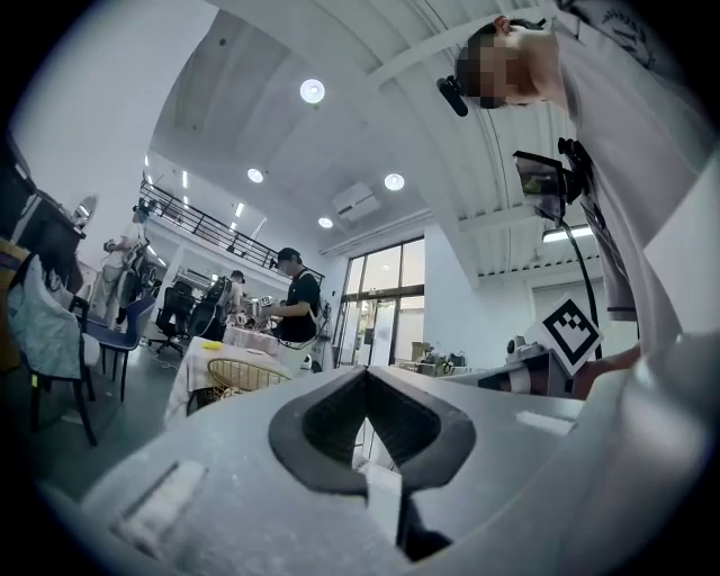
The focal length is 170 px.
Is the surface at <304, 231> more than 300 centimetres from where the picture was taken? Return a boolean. True
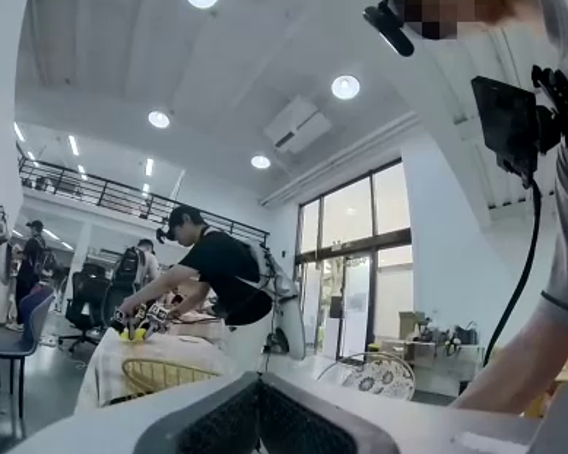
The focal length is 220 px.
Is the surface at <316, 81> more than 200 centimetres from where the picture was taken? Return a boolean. True
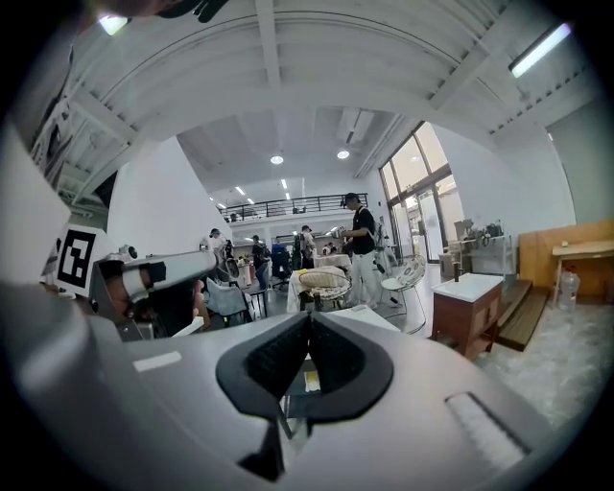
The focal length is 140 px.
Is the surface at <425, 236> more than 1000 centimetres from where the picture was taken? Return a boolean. False
